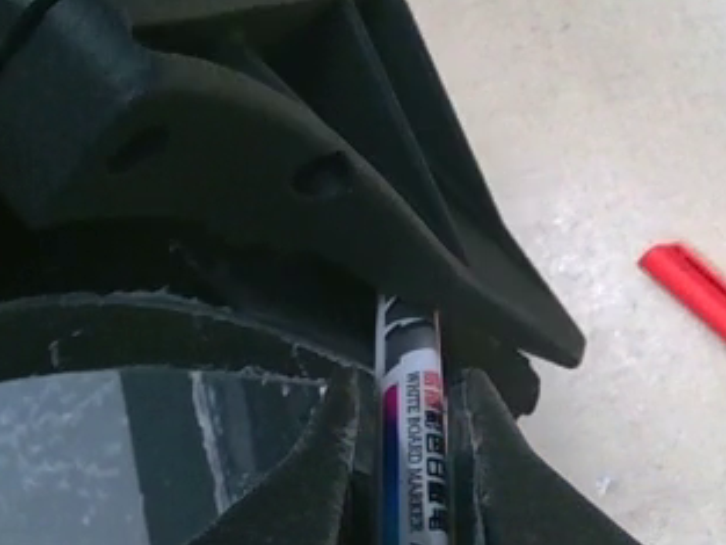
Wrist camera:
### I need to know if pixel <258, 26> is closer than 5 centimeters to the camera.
Nope

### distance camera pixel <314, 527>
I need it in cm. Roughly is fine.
9 centimeters

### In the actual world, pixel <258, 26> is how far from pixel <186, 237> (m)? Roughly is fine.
0.03 meters

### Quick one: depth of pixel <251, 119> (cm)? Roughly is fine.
11 centimeters

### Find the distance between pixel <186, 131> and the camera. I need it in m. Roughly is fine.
0.11 meters

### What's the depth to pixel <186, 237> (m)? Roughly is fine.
0.15 meters

